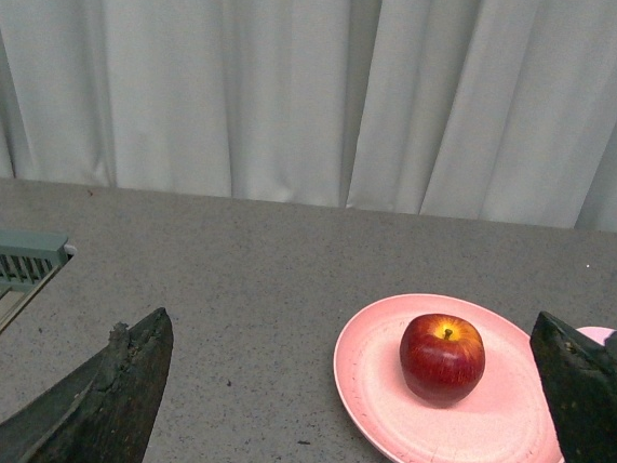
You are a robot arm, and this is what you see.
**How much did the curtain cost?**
The photo can't show what the curtain cost.

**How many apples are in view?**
There is one apple.

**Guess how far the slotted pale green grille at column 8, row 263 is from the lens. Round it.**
Approximately 62 cm.

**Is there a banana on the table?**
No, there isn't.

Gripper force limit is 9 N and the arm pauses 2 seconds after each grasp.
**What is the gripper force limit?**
9 N

